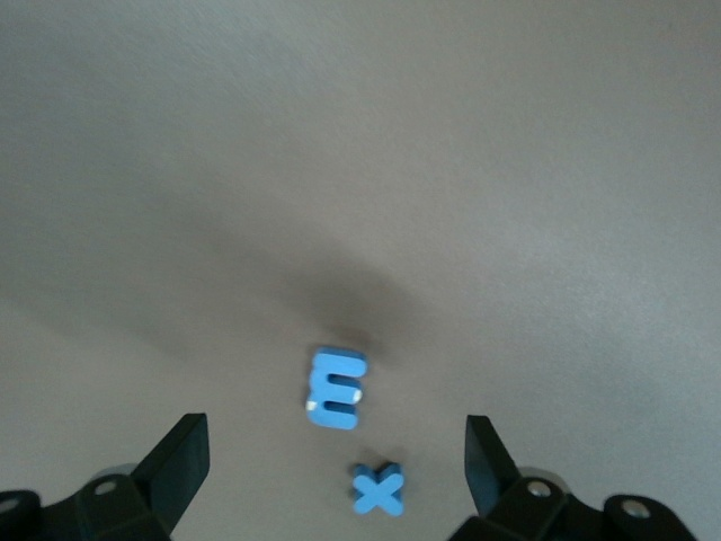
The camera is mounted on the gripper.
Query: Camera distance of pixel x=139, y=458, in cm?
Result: 21.7
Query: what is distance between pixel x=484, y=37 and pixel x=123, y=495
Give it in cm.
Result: 19.3
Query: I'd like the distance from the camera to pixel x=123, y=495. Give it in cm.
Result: 10.1
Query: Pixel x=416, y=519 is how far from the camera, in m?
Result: 0.223
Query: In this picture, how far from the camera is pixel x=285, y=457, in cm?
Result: 21.6
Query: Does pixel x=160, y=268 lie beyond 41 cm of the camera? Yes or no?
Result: no
